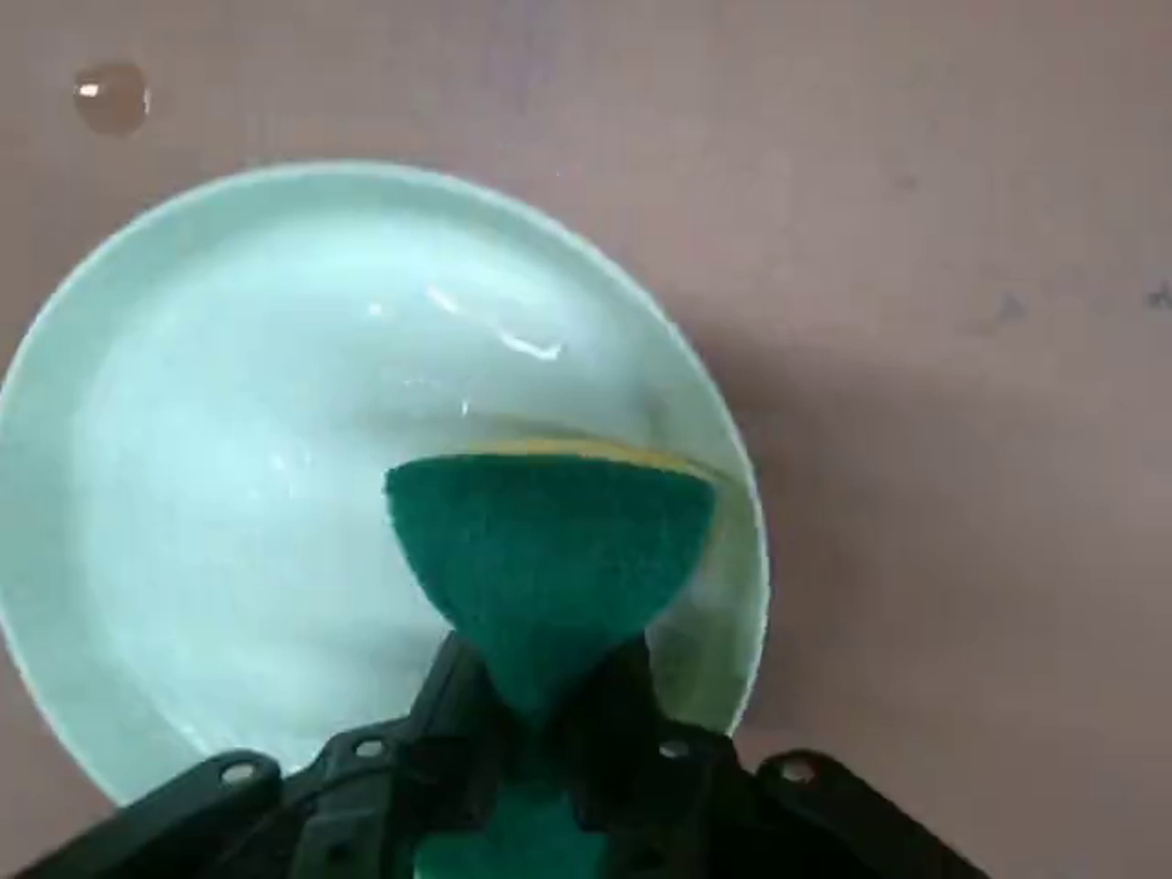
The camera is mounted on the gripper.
> Working left-to-right across the frame, which of the droplet and the sponge gets handled last, the droplet or the sponge?
the sponge
> Suppose a light puff of air blows the droplet slightly toward the camera's right. Do the droplet and the sponge end up further apart or closer together?
closer together
